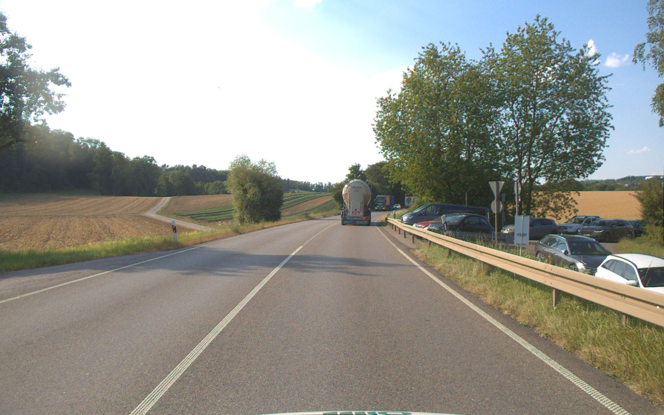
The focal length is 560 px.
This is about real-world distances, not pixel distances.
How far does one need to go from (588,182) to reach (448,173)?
1157 cm

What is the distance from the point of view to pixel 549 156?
3846 cm

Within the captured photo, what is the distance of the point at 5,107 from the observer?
19.5 metres

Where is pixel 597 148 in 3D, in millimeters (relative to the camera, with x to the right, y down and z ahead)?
(20146, -4144, 43340)

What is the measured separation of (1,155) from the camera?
2463 centimetres

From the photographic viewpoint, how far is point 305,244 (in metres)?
22.7

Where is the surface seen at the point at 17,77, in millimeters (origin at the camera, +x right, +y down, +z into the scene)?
(-11328, -4286, 19792)

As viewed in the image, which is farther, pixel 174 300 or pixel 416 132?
pixel 416 132

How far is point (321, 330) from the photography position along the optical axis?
700cm

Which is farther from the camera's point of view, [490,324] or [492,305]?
[492,305]

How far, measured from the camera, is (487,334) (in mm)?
6890

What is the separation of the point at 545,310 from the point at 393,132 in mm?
36567

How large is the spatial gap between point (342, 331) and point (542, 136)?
3601cm

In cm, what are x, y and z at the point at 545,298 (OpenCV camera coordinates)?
(334, 144, 896)

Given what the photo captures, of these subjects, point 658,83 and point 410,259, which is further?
point 658,83

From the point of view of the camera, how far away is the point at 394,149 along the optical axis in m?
43.6

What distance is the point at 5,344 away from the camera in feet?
20.1

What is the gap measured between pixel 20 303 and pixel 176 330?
3.62 metres

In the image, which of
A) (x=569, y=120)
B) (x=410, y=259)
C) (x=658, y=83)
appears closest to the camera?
(x=410, y=259)

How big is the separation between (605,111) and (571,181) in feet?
18.8

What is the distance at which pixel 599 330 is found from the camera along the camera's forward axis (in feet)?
20.5

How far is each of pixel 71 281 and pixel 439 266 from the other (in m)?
8.71

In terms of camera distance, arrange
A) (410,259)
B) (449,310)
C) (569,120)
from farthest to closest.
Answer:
(569,120) → (410,259) → (449,310)
